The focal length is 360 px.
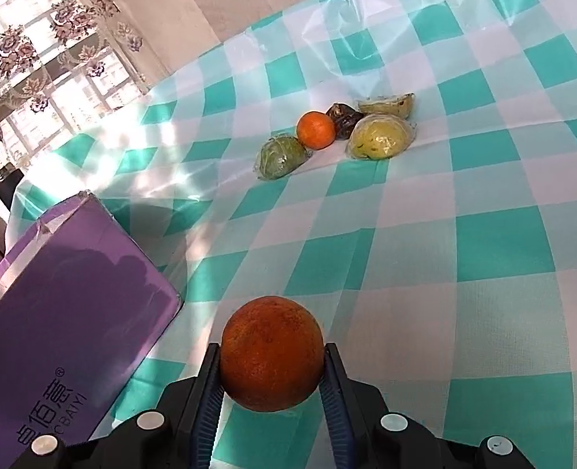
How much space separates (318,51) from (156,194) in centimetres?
28.4

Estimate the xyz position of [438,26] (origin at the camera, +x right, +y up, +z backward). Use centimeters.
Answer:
(18.3, 25.7, -35.1)

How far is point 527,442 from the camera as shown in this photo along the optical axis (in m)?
0.10

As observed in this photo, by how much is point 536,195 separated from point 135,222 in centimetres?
43.9

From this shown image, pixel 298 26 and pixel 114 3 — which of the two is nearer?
pixel 298 26

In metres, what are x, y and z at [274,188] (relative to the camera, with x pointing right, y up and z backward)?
(-0.014, 0.049, -0.377)

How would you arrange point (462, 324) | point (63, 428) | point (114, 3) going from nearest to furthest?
1. point (462, 324)
2. point (63, 428)
3. point (114, 3)

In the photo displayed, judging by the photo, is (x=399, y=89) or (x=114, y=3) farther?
(x=114, y=3)

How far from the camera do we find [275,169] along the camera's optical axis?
0.39 meters

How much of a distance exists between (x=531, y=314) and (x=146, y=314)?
0.26 m

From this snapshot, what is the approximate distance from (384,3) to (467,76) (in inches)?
5.66

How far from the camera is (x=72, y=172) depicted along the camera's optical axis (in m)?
0.44

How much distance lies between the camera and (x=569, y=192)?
0.570ft

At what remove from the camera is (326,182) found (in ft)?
1.09

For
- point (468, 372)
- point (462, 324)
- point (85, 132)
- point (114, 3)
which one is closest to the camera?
point (468, 372)

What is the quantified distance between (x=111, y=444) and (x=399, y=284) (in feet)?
0.55

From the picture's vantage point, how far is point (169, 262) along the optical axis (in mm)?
363

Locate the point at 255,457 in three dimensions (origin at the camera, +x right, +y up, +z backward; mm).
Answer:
(-15, -107, -147)

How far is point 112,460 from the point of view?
0.06m

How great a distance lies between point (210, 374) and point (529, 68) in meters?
0.39

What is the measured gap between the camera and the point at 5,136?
0.82m

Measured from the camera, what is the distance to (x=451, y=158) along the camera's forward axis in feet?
0.87

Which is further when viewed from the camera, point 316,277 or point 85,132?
point 85,132
